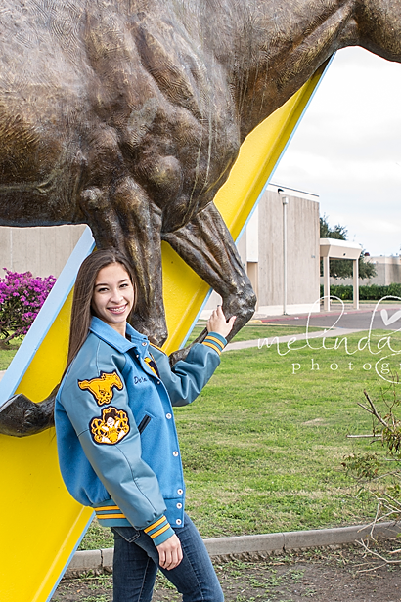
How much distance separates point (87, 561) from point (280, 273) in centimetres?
2968

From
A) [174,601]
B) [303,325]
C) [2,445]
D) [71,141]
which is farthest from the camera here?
[303,325]

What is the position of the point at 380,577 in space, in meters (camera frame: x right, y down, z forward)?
(1.15, 1.76, 5.11)

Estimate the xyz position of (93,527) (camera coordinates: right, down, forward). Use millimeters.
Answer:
(-831, 1761, 6353)

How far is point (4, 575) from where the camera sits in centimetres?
268

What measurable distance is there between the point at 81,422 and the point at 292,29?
136cm

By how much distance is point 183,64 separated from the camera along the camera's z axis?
7.54 feet

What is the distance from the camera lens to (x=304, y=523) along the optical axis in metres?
6.02

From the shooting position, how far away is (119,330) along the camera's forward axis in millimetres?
2436

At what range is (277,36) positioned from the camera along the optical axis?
99.7 inches

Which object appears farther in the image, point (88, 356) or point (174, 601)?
point (174, 601)

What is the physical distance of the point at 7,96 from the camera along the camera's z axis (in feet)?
6.94

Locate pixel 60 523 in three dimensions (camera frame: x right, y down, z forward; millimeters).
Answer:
(-468, 744, 2738)

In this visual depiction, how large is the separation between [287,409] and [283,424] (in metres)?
0.99

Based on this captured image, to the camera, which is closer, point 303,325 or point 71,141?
point 71,141

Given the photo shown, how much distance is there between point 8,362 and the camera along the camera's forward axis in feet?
46.4

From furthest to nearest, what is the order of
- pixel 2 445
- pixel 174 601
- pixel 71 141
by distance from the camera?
pixel 174 601, pixel 2 445, pixel 71 141

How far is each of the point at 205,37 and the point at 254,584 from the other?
361 centimetres

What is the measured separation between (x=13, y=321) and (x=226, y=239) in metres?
14.8

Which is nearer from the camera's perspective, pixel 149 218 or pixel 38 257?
pixel 149 218

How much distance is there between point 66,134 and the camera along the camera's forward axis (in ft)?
7.23

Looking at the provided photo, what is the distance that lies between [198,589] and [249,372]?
1193 cm

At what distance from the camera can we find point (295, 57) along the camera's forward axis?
102 inches
